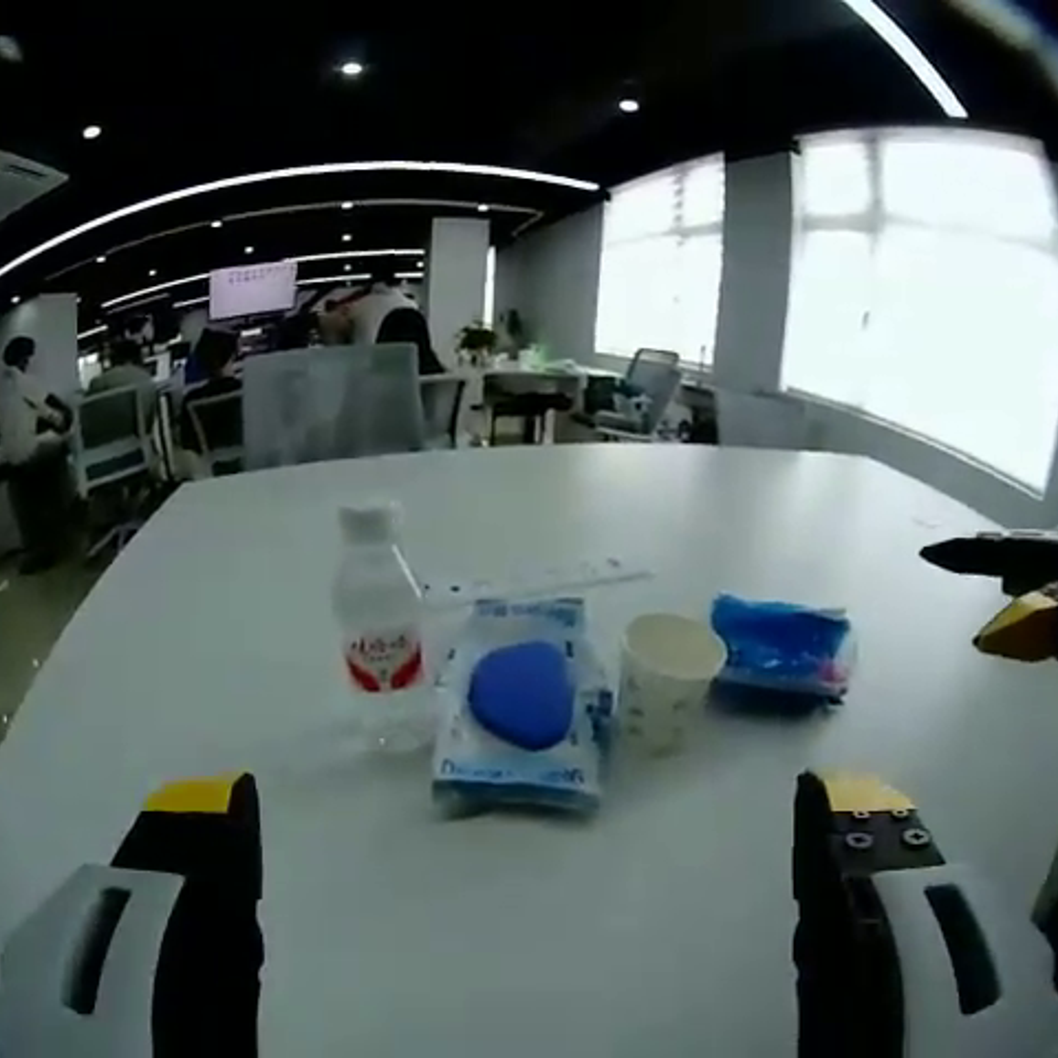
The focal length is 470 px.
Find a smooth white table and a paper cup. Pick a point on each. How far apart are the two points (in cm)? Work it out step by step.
Smooth white table: pixel (197, 662), depth ≈ 36.4 cm
Paper cup: pixel (668, 677), depth ≈ 27.6 cm
Difference across the image ≈ 42.7 cm
Depth difference = 36.4 - 27.6 = 8.8 cm
Total distance = √(difference across the image² + depth difference²) = √(42.7² + 8.8²) = 43.6 cm
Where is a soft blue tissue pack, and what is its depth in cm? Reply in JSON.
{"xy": [785, 642], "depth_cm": 35.4}
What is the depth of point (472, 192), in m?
4.056
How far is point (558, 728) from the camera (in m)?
0.317
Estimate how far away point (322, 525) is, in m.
0.638
